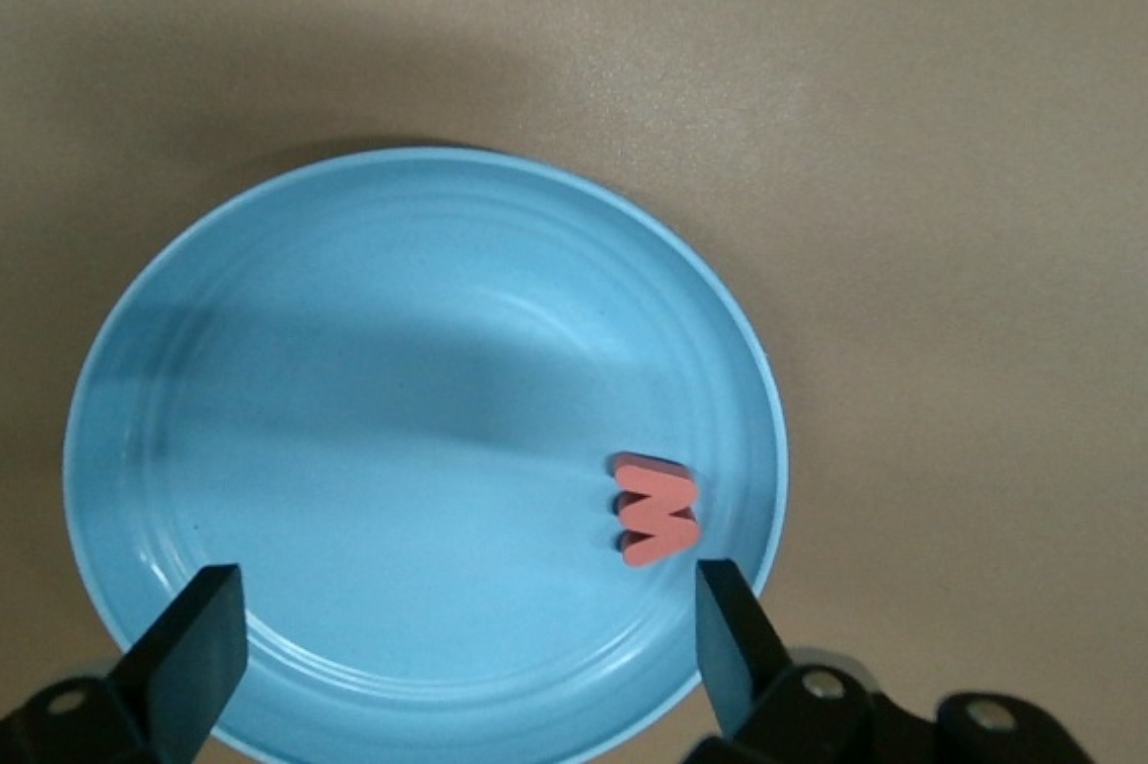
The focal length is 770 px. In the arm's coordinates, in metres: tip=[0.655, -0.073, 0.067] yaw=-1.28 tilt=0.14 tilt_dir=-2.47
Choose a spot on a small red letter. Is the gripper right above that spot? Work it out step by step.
Small red letter: at (653, 510)
Going straight down, the gripper lands at: (471, 437)
Error right in the image ≈ 0.054 m
Error up in the image ≈ -0.022 m
Image right, in the arm's axes = (cos(yaw), sin(yaw)) = (cos(-1.28), sin(-1.28)) = (0.287, -0.958)
Image up, in the arm's axes = (-sin(yaw), cos(yaw)) = (0.958, 0.287)
Move = error right * image right + error up * image up = 0.054 * (0.287, -0.958) + (-0.022) * (0.958, 0.287) = (-0.006, -0.058) m
Goal = tip + move = (0.655, -0.073) + (-0.006, -0.058) = (0.649, -0.131) m
Distance to move = sqrt((-0.006)^2 + (-0.058)^2) = 0.058 m
Lined up (within 0.02 m)? 0.058 >= 0.02, so no
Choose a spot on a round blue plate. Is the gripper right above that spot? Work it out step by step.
Round blue plate: at (378, 407)
Going straight down, the gripper lands at: (471, 437)
Error right in the image ≈ -0.027 m
Error up in the image ≈ 0.010 m
Image right, in the arm's axes = (cos(yaw), sin(yaw)) = (cos(-1.28), sin(-1.28)) = (0.287, -0.958)
Image up, in the arm's axes = (-sin(yaw), cos(yaw)) = (0.958, 0.287)
Move = error right * image right + error up * image up = -0.027 * (0.287, -0.958) + 0.010 * (0.958, 0.287) = (0.002, 0.029) m
Goal = tip + move = (0.655, -0.073) + (0.002, 0.029) = (0.657, -0.044) m
Distance to move = sqrt(0.002^2 + 0.029^2) = 0.029 m
Lined up (within 0.02 m)? 0.029 >= 0.02, so no
